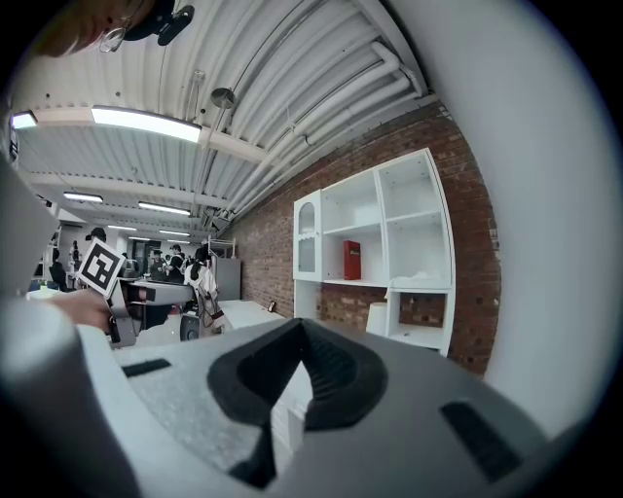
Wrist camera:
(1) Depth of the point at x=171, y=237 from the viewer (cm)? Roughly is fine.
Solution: 344
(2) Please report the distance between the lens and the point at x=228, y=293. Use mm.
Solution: 2535
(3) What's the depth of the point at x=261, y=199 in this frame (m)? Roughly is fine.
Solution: 2.48
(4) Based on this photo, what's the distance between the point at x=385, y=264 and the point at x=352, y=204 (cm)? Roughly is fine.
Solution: 60
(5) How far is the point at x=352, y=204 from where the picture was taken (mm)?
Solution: 1091
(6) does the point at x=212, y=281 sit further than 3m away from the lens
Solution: No.
